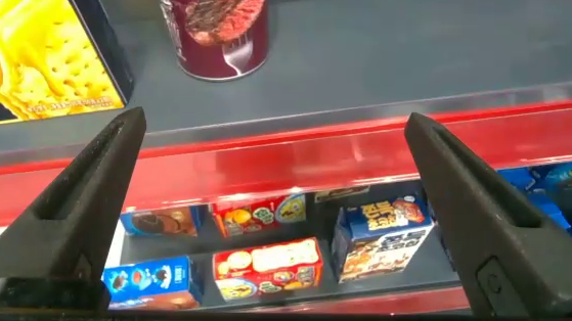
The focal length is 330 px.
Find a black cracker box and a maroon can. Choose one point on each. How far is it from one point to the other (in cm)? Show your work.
Black cracker box: pixel (24, 45), depth: about 16.9 cm
Maroon can: pixel (218, 14), depth: about 18.4 cm
Gap across the image: about 10.0 cm
Depth gap = 18.4 - 16.9 = 1.5 cm
Straight-line distance = sqrt(gap across the image^2 + depth gap^2) = sqrt(10.0^2 + 1.5^2) = 10.1 cm
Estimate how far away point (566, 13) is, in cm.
23.6
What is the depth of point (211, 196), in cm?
19.7
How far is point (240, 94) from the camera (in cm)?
20.6
